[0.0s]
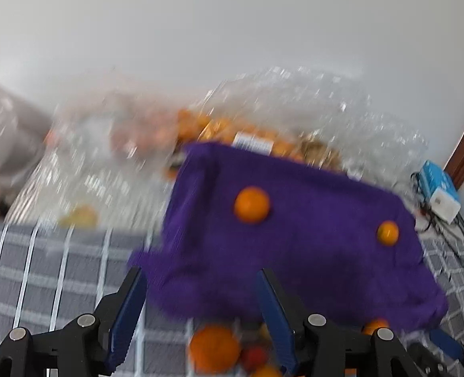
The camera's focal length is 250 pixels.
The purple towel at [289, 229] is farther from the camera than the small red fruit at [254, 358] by 12.3cm.
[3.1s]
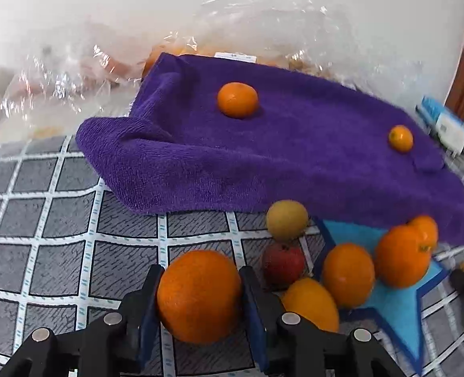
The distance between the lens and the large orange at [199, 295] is 8.1cm.
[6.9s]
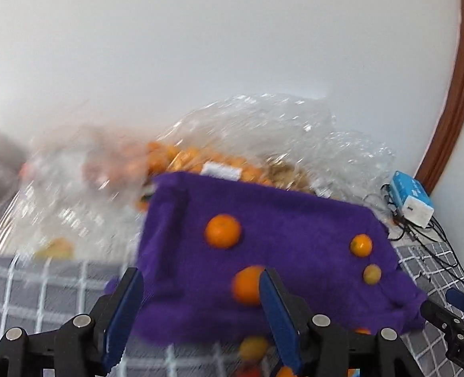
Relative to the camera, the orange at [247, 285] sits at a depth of 21.7cm.
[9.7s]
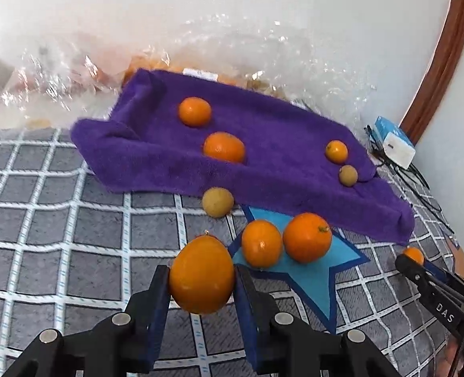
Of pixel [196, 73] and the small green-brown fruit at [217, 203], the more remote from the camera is pixel [196, 73].
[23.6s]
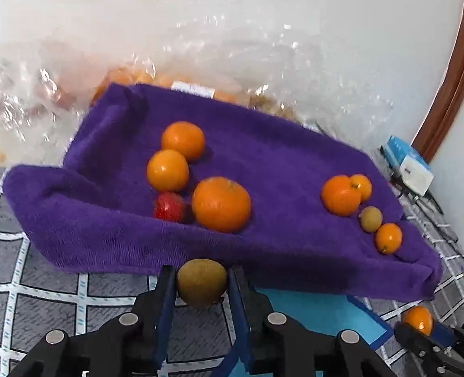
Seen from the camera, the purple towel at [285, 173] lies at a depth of 26.3cm.
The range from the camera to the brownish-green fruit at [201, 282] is 10.6cm.
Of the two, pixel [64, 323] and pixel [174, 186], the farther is pixel [174, 186].
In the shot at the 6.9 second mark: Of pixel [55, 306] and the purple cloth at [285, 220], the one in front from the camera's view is pixel [55, 306].
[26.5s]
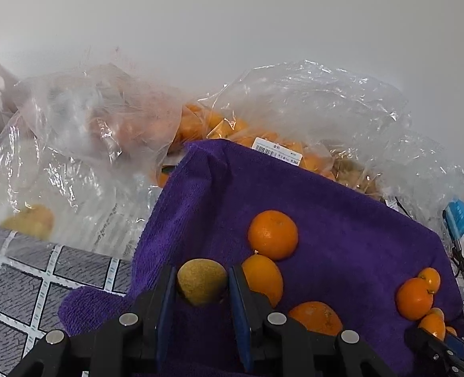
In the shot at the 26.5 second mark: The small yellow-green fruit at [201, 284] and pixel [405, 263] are 26.4cm apart.
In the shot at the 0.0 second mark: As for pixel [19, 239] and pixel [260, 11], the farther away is pixel [260, 11].
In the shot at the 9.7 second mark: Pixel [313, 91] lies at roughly 43.8cm from the camera.
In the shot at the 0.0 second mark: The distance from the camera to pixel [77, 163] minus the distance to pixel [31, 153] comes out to -11.5cm.
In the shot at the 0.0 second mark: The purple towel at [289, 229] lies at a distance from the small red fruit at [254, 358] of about 15.8cm.
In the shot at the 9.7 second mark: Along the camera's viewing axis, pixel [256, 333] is 6.8cm out.
